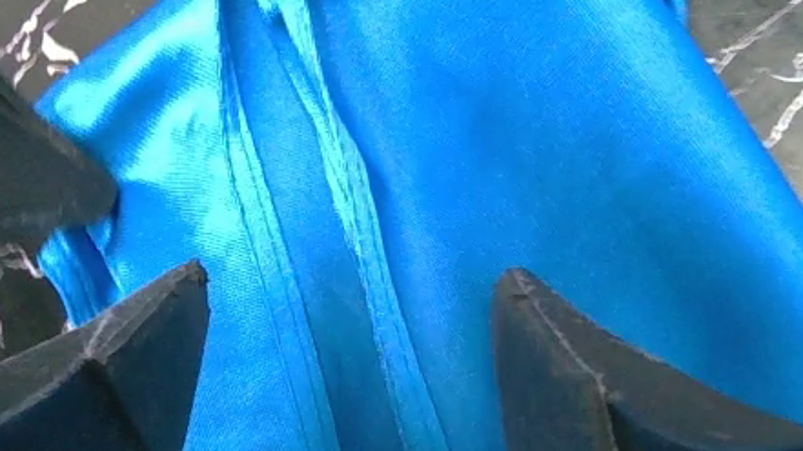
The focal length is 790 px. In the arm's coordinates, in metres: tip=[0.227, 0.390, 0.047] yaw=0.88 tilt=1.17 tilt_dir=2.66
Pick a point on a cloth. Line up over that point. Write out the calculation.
Cloth: at (414, 108)
Spot straight below the gripper: (390, 294)
Gap right in the image ≈ 0.007 m
Gap up in the image ≈ 0.040 m
Image right, in the arm's axes = (cos(yaw), sin(yaw)) = (cos(0.88), sin(0.88)) = (0.637, 0.771)
Image up, in the arm's axes = (-sin(yaw), cos(yaw)) = (-0.771, 0.637)
Move = gap right · image right + gap up · image up = 0.007 · (0.637, 0.771) + 0.040 · (-0.771, 0.637) = (-0.026, 0.031) m
Goal = tip + move = (0.227, 0.390) + (-0.026, 0.031) = (0.201, 0.421) m
Length of the move = √((-0.026)² + 0.031²) = 0.040 m
Lined up before moving (within 0.02 m)? 0.040 ≥ 0.02, so no
